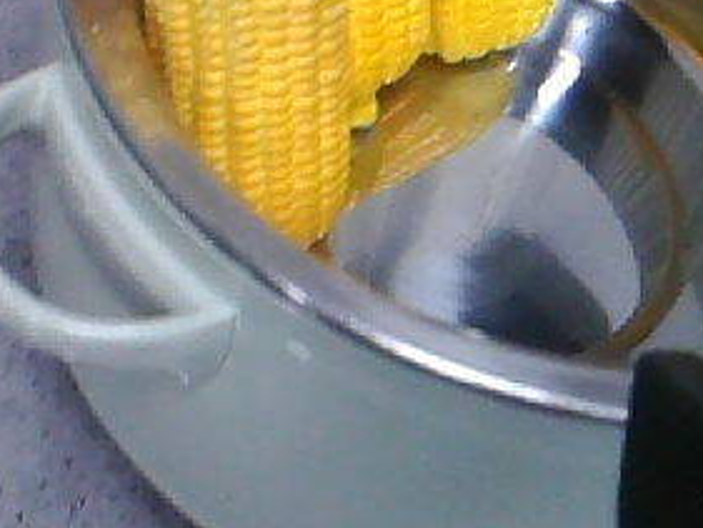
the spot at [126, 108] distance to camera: 24.4 cm
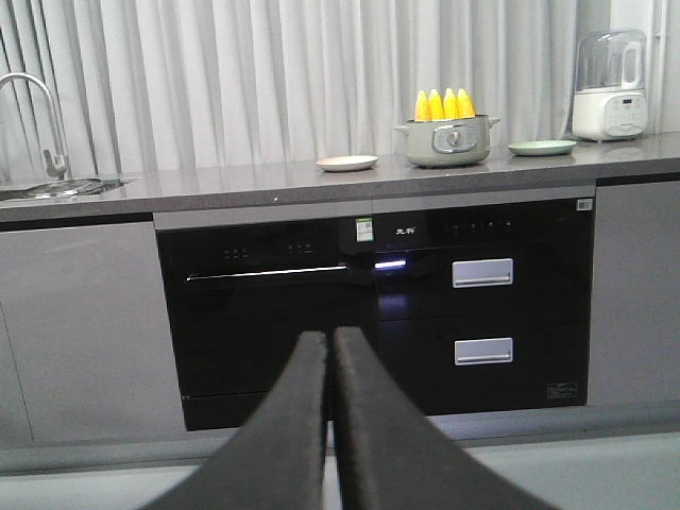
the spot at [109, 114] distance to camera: 199.6 cm
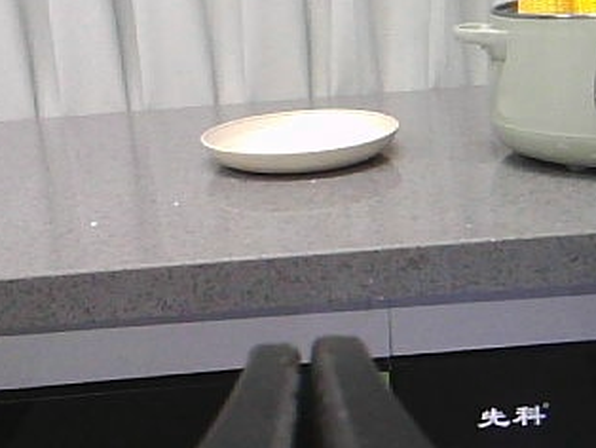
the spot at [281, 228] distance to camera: 71.4 cm
